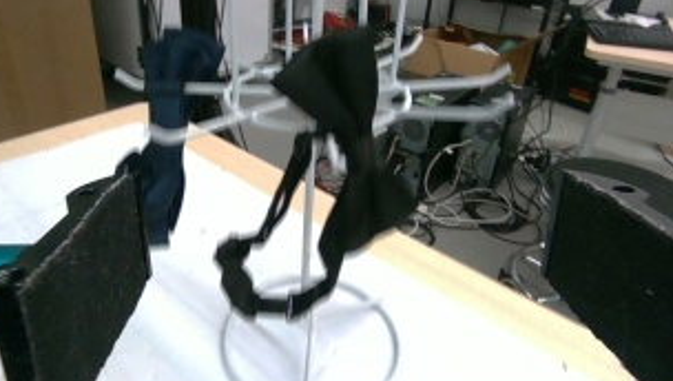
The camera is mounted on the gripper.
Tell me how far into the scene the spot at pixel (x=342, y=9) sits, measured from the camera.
3210 mm

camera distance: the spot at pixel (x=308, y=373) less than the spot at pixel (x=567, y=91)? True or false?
true

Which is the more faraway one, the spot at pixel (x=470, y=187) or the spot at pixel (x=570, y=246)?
the spot at pixel (x=470, y=187)

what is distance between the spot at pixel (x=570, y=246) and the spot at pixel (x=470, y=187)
1847 mm

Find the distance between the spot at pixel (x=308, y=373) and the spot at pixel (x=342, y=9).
3169 mm

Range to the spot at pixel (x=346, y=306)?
409 mm

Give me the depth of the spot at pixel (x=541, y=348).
408 mm

